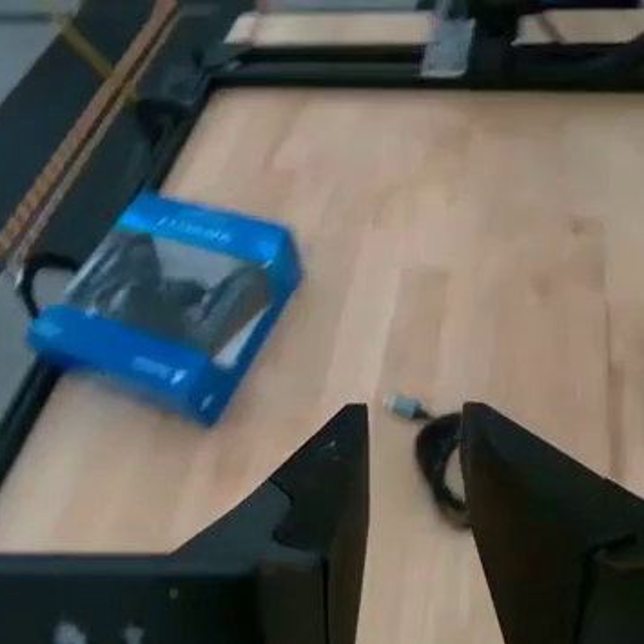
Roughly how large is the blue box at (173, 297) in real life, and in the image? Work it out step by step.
True span ≈ 17.8 cm
Endpoints: (94, 251), (258, 348)
Span in the image = √((258 − 94)² + (348 − 251)²) = 191 px
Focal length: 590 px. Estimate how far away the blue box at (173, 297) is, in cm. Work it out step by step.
Distance = focal length × true span ÷ span in the image = 590 × 17.8 ÷ 191 = 55.0 cm
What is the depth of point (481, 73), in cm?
70.3
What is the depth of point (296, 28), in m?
0.832
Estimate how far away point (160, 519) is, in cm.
46.2
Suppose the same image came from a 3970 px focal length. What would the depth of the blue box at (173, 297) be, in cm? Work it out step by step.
Distance = focal length × true span ÷ span in the image = 3970 × 17.8 ÷ 191 = 370.0 cm
